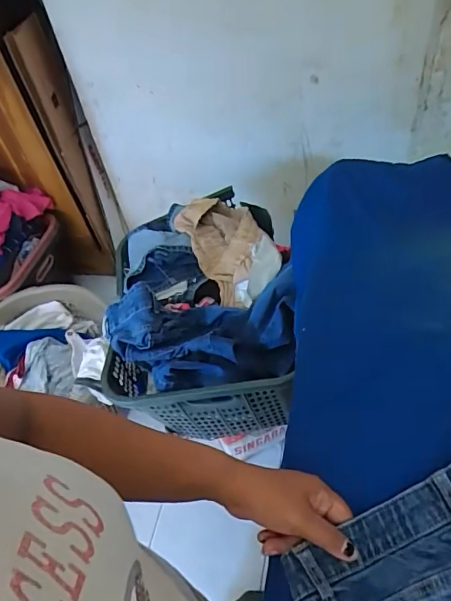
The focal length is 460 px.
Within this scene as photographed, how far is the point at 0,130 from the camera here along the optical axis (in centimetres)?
167.1

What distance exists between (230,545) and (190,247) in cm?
75.3

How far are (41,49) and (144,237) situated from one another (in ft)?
2.769

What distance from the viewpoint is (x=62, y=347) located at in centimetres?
138.9

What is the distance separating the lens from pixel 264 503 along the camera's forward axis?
1.318 feet

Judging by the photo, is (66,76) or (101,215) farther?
(101,215)

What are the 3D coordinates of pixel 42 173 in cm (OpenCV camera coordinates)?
(-69.5, -48.2, 174.6)

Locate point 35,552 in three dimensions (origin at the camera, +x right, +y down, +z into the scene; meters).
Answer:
(-0.078, 0.104, 0.189)

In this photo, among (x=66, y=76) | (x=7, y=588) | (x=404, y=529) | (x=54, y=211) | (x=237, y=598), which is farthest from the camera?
(x=54, y=211)

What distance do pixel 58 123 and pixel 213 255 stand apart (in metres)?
0.969

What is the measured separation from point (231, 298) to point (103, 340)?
412 millimetres

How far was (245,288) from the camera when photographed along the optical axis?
101.1cm

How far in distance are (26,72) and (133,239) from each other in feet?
2.512

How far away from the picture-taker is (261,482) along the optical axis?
0.409 meters

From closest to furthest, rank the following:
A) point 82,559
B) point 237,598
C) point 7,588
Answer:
point 7,588 → point 82,559 → point 237,598

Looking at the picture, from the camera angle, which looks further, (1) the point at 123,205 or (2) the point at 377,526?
(1) the point at 123,205

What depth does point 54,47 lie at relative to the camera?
163.1cm

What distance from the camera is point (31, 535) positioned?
0.193 meters

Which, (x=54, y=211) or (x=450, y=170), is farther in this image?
(x=54, y=211)

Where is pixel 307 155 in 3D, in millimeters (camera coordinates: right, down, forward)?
(266, -472, 1501)

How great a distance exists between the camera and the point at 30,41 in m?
1.487

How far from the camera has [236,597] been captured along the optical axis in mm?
1120

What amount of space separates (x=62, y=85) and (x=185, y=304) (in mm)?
1101
